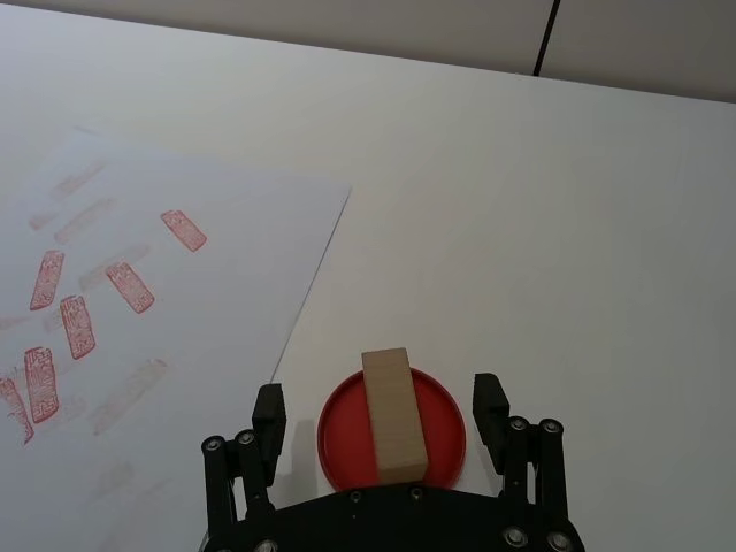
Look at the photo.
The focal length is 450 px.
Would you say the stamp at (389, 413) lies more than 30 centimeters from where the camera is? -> no
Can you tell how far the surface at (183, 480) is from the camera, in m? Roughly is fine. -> Estimated at 0.20 meters.
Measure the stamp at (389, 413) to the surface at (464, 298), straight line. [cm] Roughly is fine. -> About 9 centimeters apart.
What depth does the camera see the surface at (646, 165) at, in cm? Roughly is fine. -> 27 centimeters.
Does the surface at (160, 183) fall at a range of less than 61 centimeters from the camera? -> yes
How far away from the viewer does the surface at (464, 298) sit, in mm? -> Looks like 238 millimeters.
